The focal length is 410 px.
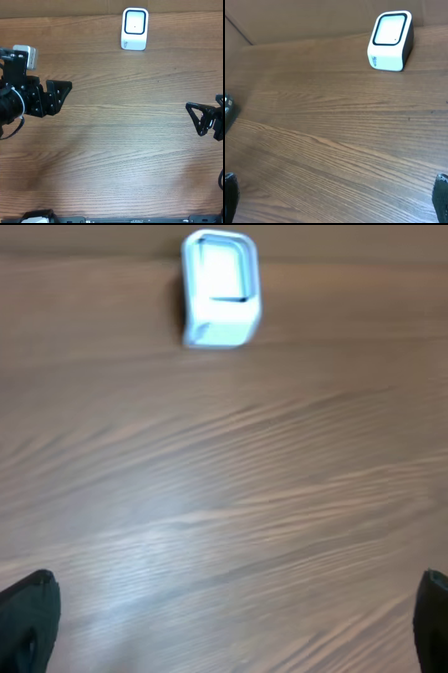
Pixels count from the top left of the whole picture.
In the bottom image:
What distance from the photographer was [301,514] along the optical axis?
1.617 feet

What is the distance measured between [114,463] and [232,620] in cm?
21.0

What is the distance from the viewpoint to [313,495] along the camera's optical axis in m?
0.508

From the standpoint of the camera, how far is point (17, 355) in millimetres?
463

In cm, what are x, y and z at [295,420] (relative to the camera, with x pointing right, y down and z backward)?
(9.7, -3.8, -54.6)

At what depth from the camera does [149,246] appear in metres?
0.571

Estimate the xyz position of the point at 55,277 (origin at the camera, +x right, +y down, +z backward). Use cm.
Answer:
(-21.5, -21.9, -51.8)

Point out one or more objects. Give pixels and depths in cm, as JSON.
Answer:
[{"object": "scanner", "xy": [221, 290], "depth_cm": 50.4}]

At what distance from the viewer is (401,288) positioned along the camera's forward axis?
2.417ft

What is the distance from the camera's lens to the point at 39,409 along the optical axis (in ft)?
1.462

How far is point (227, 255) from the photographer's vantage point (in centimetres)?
50.8

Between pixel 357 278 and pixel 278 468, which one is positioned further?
pixel 357 278

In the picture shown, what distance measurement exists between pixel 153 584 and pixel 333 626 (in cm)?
20.9

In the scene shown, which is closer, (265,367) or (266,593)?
(266,593)

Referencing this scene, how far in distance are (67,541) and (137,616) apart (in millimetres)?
101

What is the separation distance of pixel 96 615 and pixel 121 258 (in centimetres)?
46.2

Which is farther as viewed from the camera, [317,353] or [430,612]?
[317,353]

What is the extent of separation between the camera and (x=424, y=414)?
0.626 metres
